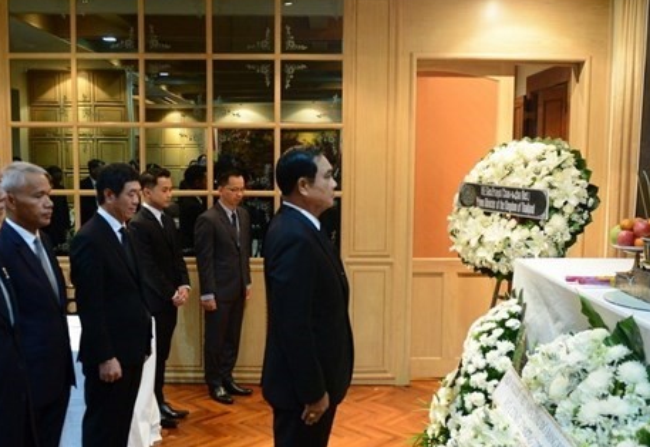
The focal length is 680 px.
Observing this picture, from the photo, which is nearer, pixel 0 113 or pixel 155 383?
pixel 155 383

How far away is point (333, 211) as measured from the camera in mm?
4747

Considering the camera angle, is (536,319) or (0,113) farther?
(0,113)

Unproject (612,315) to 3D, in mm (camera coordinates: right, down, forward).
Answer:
(655, 209, 1517)

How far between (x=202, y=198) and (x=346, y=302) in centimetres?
268

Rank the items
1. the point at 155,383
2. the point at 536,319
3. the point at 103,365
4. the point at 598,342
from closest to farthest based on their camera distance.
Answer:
the point at 598,342, the point at 536,319, the point at 103,365, the point at 155,383

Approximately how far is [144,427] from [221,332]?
3.43ft

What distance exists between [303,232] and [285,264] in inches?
4.6

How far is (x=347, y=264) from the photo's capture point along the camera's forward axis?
15.5 feet

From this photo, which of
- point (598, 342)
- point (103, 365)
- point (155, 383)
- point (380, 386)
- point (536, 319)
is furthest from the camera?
point (380, 386)

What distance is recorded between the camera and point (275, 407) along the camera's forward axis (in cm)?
229

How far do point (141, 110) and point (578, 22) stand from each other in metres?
3.03

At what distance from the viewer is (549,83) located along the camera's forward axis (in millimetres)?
4974

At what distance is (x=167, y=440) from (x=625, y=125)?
3187 mm

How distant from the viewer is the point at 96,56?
479 cm

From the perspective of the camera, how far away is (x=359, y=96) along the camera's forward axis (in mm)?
4651

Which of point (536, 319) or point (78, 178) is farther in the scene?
point (78, 178)

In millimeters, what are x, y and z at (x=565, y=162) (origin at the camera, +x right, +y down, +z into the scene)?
(1017, -256, 2835)

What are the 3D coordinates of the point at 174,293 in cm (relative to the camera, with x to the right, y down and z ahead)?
(-88, 41, 402)

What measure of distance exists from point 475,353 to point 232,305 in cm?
268

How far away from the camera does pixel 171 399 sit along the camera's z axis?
14.9 feet

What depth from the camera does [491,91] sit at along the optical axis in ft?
16.5

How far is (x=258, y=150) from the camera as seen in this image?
4797 millimetres
